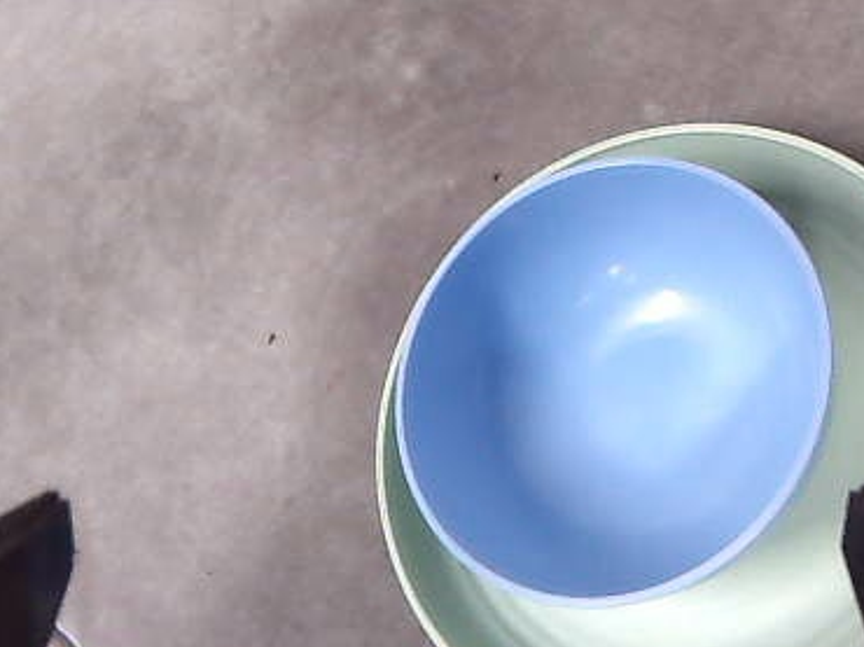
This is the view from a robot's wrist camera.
Prompt: What's the left-right separation from the fingertips to the bowl at (615, 379)? Reply in plain English.
Response: Around 54 millimetres to the right.

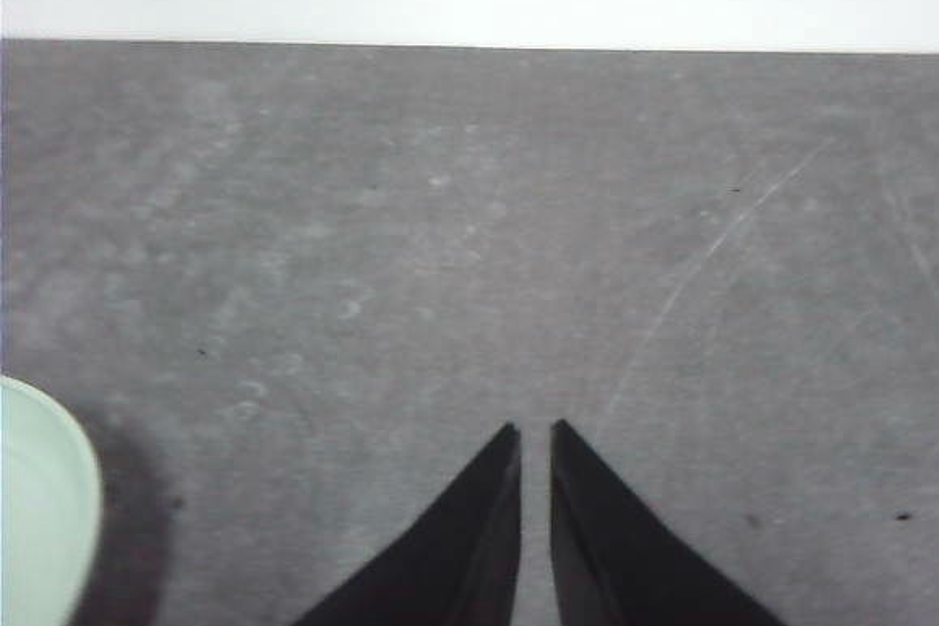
Prompt: What's the left-right separation from the fingertips to the green plate at (41, 519)? Reply in plain English.
Response: Around 163 millimetres to the left.

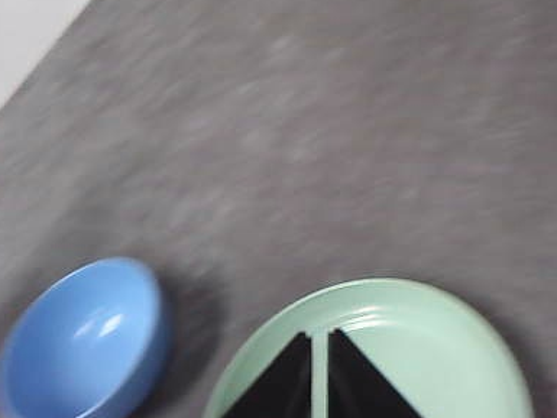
Prompt: What's the left-right separation from the fingertips to the plate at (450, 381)? Reply in plain English.
Response: Around 80 millimetres to the right.

